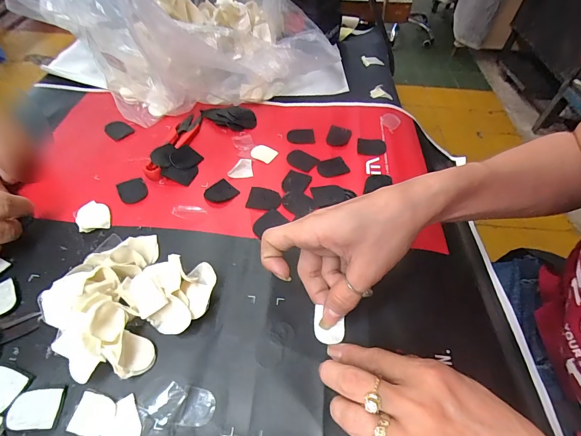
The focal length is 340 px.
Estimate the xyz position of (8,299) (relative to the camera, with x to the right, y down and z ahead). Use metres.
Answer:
(-0.228, 0.066, 0.272)

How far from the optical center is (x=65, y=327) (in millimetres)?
232

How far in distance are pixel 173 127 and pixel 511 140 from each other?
1.739m

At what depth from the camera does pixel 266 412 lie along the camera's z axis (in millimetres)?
230

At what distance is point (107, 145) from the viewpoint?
1.307 feet

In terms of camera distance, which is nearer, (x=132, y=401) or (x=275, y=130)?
(x=132, y=401)

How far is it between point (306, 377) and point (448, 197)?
16.5cm

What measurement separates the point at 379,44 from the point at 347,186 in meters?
0.366

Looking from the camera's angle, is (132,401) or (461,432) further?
(132,401)

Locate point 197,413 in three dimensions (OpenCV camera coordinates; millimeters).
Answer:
(-63, 133, 229)

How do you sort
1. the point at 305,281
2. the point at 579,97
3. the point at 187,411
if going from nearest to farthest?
the point at 187,411 < the point at 305,281 < the point at 579,97

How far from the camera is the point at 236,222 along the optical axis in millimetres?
330

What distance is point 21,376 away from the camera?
23.7cm

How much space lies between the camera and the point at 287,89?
473 mm

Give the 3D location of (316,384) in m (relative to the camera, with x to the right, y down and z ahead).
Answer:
(0.019, 0.120, 0.243)

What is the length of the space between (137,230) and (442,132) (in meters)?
1.655

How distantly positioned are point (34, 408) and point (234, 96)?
400 millimetres

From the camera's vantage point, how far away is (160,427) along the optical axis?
0.728 feet

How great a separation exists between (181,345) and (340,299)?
126 millimetres

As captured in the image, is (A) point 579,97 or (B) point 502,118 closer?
(A) point 579,97

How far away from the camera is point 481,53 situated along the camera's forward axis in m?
1.971

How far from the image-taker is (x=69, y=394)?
9.16 inches

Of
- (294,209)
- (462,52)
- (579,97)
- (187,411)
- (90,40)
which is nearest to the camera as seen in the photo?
(187,411)
